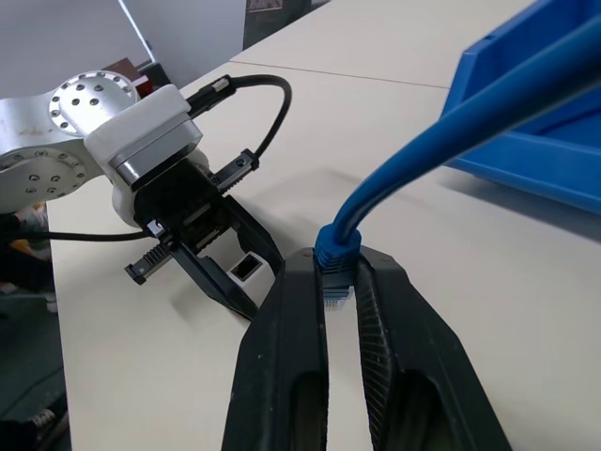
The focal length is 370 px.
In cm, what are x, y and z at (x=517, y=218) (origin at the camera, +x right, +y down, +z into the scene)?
(12.4, -0.4, 20.4)

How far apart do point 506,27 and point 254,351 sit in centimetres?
24.5

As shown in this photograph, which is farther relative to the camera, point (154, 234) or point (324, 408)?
point (154, 234)

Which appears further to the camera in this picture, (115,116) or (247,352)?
(115,116)

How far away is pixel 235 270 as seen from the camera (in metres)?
0.210

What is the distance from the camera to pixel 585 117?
0.785 ft

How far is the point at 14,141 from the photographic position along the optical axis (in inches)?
8.22

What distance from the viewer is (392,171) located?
6.4 cm

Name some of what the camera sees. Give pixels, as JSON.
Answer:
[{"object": "blue cable", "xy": [442, 141]}]

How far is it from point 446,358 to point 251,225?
16.2cm

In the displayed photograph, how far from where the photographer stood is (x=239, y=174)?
0.226 meters

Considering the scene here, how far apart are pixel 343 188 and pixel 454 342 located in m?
0.219

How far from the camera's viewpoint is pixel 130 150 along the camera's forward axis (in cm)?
15.9

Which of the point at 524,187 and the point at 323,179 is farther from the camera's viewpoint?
the point at 323,179

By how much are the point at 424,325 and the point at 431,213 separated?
17.5cm

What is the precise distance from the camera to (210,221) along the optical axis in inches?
8.73

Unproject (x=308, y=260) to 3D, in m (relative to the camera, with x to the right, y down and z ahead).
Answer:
(0.003, 0.008, 0.085)

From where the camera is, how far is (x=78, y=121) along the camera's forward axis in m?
0.219
